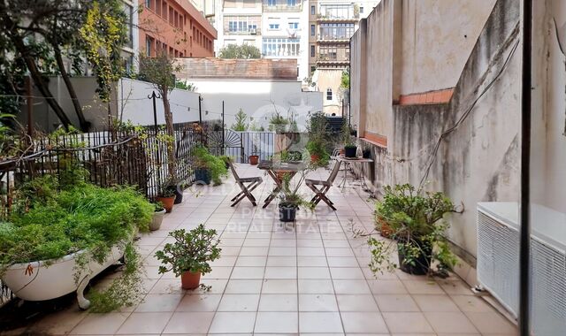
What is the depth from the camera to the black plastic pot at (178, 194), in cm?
733.0
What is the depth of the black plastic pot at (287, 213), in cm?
610.9
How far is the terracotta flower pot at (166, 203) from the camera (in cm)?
669.3
